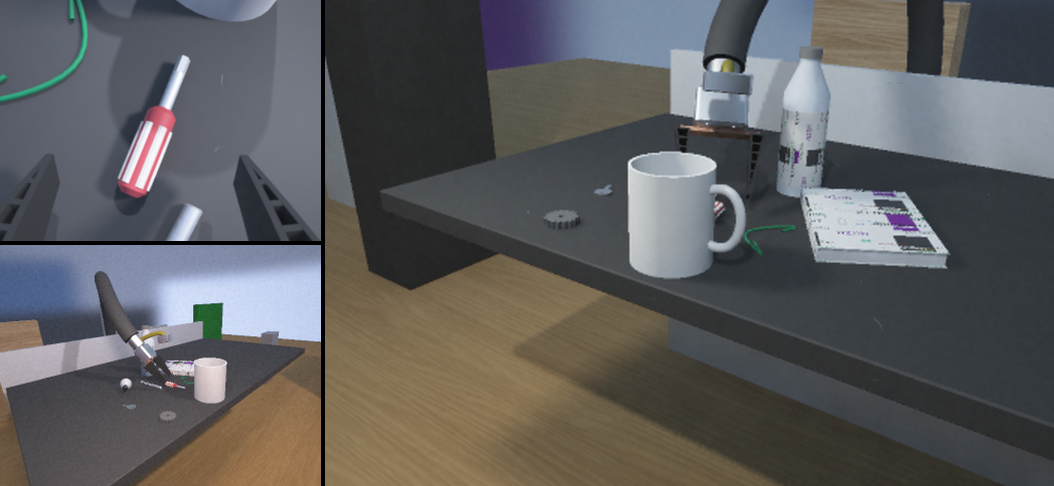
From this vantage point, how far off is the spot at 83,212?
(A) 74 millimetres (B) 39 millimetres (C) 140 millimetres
(C) 140 millimetres
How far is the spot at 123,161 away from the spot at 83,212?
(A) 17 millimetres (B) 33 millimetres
(B) 33 millimetres
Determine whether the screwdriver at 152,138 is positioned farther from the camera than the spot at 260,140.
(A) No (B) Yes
(A) No
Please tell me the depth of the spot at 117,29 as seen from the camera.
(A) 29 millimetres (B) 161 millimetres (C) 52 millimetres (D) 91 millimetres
(B) 161 millimetres
